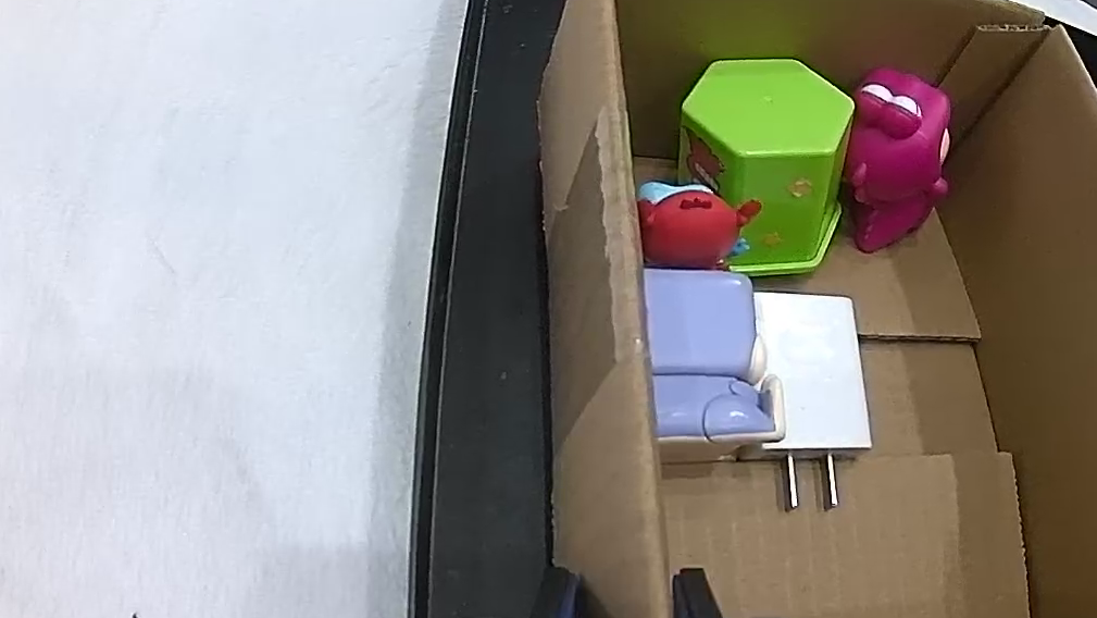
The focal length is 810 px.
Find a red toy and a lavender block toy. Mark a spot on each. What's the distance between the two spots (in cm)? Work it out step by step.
Red toy: pixel (687, 224), depth ≈ 20.0 cm
Lavender block toy: pixel (707, 369), depth ≈ 20.1 cm
Difference across the image ≈ 3.7 cm
Depth difference = 20.1 − 20.0 = 0.1 cm
Total distance = √(difference across the image² + depth difference²) = √(3.7² + 0.1²) = 3.7 cm
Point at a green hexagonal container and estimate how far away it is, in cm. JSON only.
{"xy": [770, 162], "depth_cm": 21.6}
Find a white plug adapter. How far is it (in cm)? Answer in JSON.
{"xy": [812, 388], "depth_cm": 22.7}
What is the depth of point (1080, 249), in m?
0.220
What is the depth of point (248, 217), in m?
0.242
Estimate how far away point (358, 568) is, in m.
0.211
